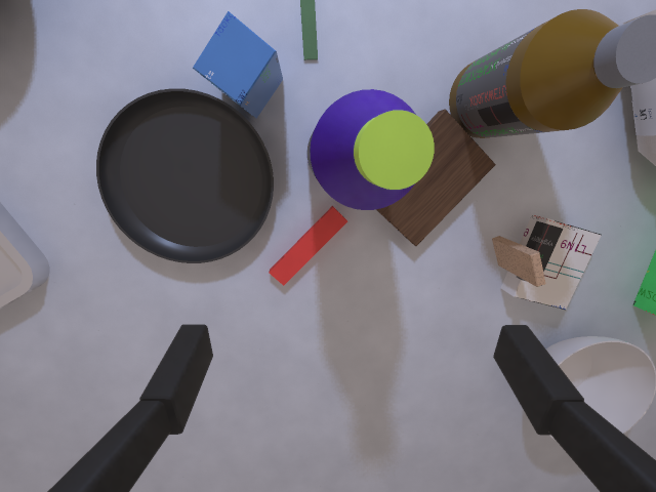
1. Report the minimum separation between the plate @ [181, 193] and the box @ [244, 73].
4 millimeters
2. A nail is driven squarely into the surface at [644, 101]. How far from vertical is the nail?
85°
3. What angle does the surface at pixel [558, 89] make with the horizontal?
55°
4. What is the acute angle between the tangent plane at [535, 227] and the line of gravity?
0°
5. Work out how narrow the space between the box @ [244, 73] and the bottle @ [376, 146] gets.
46 millimeters
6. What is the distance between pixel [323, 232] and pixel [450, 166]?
129 millimeters
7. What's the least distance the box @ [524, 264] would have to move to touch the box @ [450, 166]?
59 millimeters
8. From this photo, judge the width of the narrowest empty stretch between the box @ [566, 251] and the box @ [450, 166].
71 millimeters
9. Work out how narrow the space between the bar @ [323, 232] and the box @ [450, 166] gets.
26 millimeters
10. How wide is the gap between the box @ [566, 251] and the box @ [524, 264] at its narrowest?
6 millimeters
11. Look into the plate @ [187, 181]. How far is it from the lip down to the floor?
15 millimeters
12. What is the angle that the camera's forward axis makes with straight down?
15°
